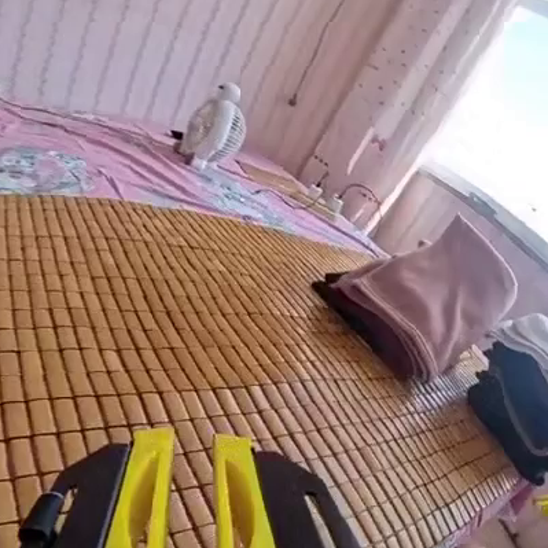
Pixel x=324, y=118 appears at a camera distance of 221.7 cm.
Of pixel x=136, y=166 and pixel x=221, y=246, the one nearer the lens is pixel x=221, y=246.
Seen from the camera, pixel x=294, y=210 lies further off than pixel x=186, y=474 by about 104.8 cm.
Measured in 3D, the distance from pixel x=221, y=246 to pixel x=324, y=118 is 169.7 cm.
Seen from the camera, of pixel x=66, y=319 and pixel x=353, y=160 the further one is pixel x=353, y=160.
